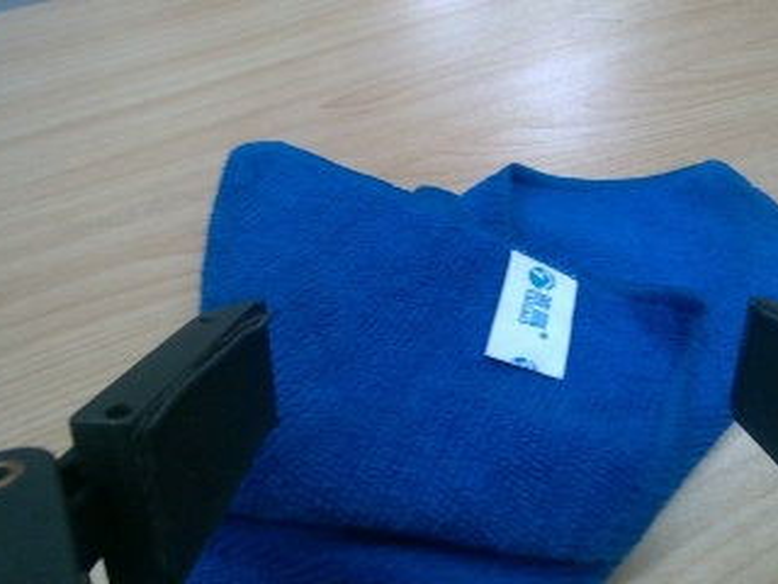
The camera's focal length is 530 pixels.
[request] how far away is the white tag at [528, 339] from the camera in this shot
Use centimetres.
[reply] 15.5 cm
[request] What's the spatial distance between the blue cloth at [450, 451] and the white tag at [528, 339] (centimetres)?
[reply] 4.6 cm
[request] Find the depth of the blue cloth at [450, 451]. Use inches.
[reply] 4.9 in
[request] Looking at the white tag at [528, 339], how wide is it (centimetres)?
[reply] 2.2 cm
